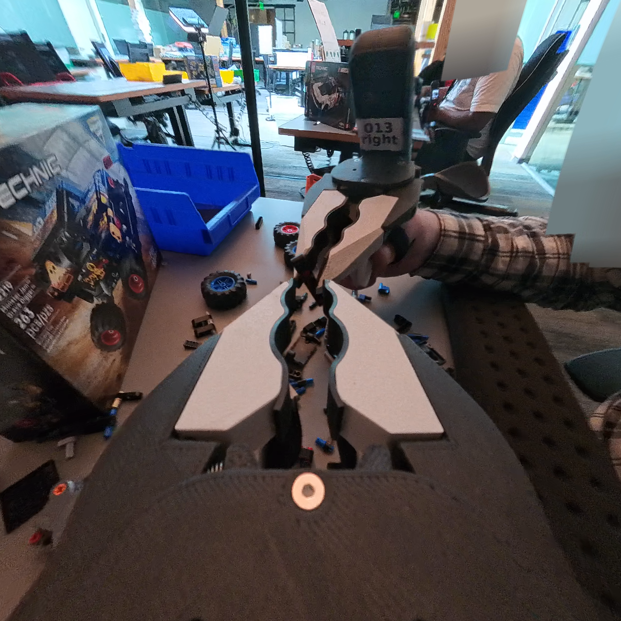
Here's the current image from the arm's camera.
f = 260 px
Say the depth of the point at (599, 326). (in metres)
~1.332 metres
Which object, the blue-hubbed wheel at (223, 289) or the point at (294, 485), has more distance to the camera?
the blue-hubbed wheel at (223, 289)
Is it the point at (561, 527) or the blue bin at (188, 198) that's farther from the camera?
the blue bin at (188, 198)
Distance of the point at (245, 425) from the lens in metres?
~0.065 metres
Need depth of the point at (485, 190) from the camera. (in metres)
~0.418 metres
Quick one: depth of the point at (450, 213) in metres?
~0.294 metres
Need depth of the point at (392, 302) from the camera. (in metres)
~0.348 metres
